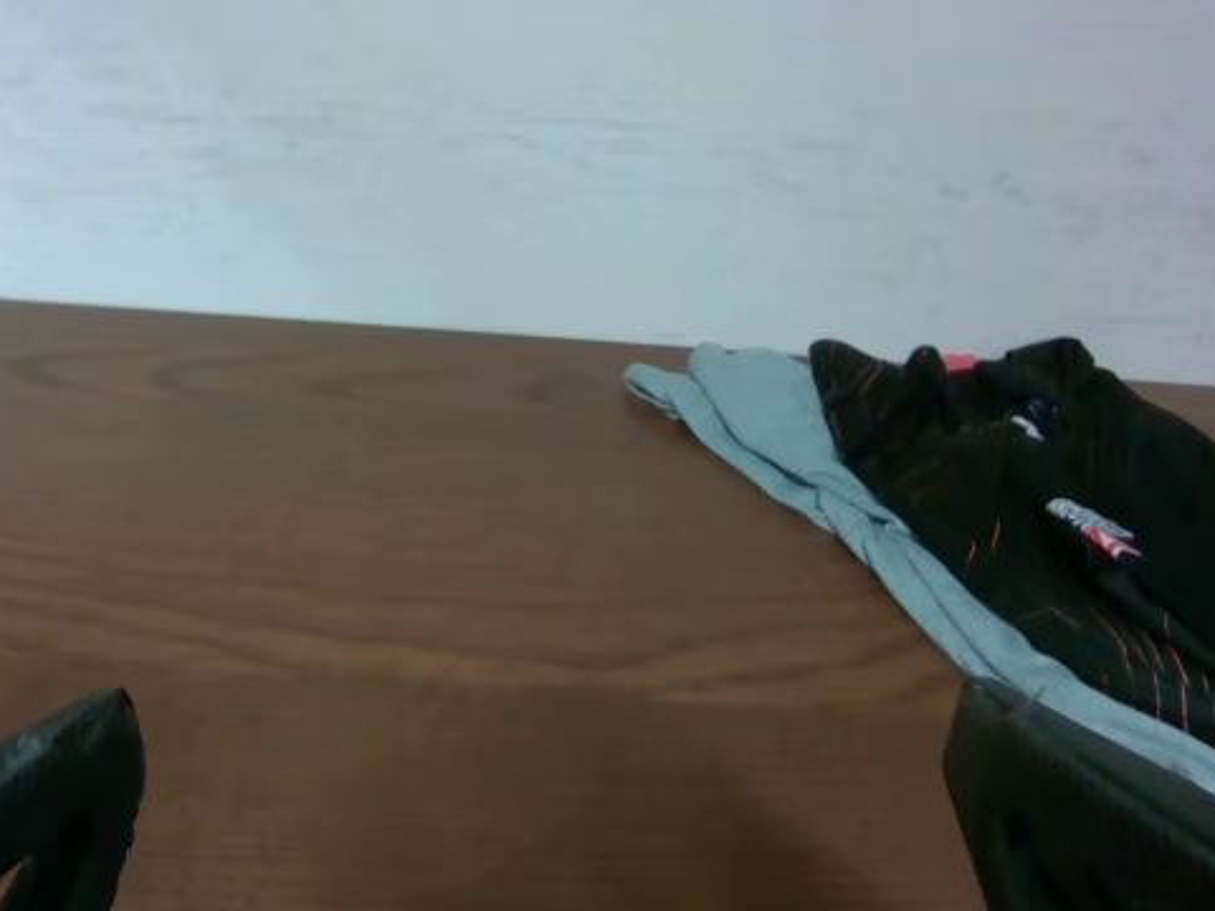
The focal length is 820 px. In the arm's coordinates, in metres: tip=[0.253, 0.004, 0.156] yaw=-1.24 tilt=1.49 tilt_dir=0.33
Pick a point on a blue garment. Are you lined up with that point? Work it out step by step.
Blue garment: pixel (742, 401)
Where the gripper would land if lowered straight down: below the picture
Gap right in the picture ≈ 0.127 m
Gap up in the picture ≈ 0.388 m
Picture right, in the arm's axes = (cos(yaw), sin(yaw)) = (cos(-1.24), sin(-1.24)) = (0.325, -0.946)
Picture up, in the arm's axes = (-sin(yaw), cos(yaw)) = (0.946, 0.325)
Move = gap right × picture right + gap up × picture up = 0.127 × (0.325, -0.946) + 0.388 × (0.946, 0.325) = (0.408, 0.006) m
Goal = tip + move = (0.253, 0.004) + (0.408, 0.006) = (0.661, 0.010) m
Length of the move = √(0.408² + 0.006²) = 0.408 m
Lined up (within 0.02 m)? 0.408 ≥ 0.02, so no
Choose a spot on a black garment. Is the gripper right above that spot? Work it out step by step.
Black garment: pixel (1188, 606)
Where the gripper would land if lowered straight down: below the picture
Gap right in the picture ≈ 0.277 m
Gap up in the picture ≈ 0.204 m
Picture right, in the arm's axes = (cos(yaw), sin(yaw)) = (cos(-1.24), sin(-1.24)) = (0.325, -0.946)
Picture up, in the arm's axes = (-sin(yaw), cos(yaw)) = (0.946, 0.325)
Move = gap right × picture right + gap up × picture up = 0.277 × (0.325, -0.946) + 0.204 × (0.946, 0.325) = (0.283, -0.196) m
Goal = tip + move = (0.253, 0.004) + (0.283, -0.196) = (0.536, -0.192) m
Length of the move = √(0.283² + (-0.196)²) = 0.344 m
Lined up (within 0.02 m)? 0.344 ≥ 0.02, so no
